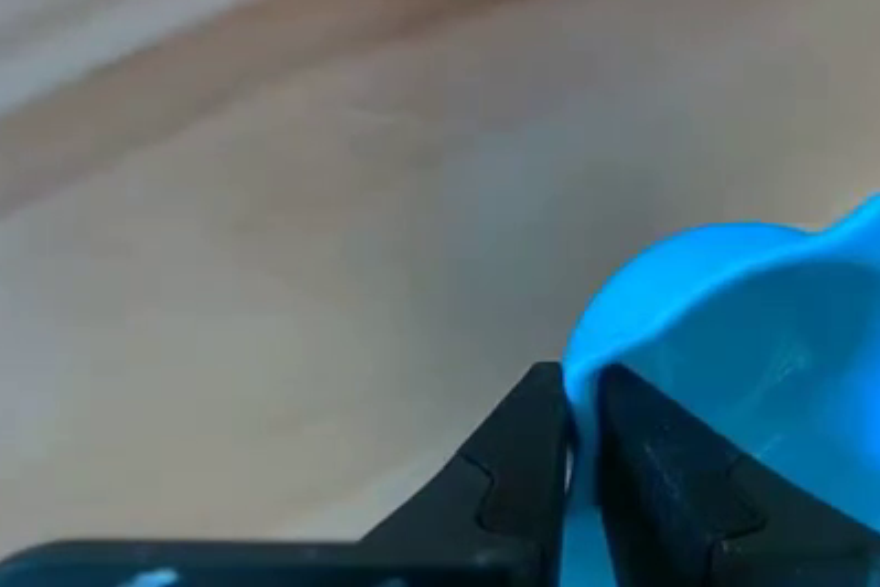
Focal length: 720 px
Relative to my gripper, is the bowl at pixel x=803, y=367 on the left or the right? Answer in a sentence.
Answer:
The bowl at pixel x=803, y=367 is positioned to the gripper's right.
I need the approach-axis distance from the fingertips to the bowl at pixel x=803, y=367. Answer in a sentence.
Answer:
Along where the gripper points, the separation between its tips and the bowl at pixel x=803, y=367 is 1.9 cm.
